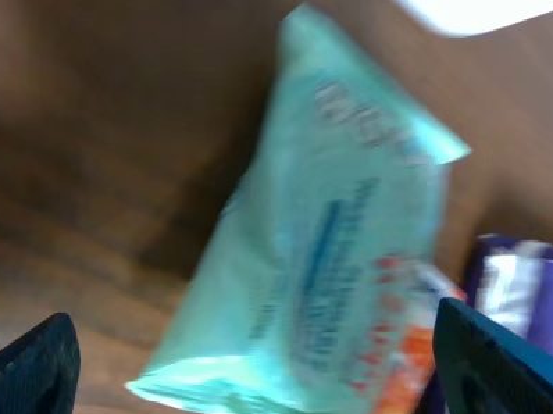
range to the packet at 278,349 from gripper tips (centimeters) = 2.7
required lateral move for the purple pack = right
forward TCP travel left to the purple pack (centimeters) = 9.6
